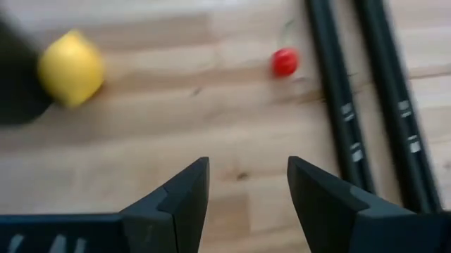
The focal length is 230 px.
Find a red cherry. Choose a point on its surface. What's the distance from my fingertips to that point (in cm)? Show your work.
Where the fingertips would meet: at (252, 165), depth ≈ 10.9 cm
Red cherry: at (285, 62), depth ≈ 21.3 cm
Ahead = object depth − fingertip depth = 21.3 − 10.9 = 10.4 cm
Right of the fingertips ≈ 4.1 cm
Down from the fingertips ≈ -7.9 cm
Total distance = √(ahead² + right² + down²) = √(10.4² + 4.1² + (-7.9)²) = 13.7 cm
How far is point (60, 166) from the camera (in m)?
0.203
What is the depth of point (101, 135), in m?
0.209
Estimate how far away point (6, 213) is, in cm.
19.3
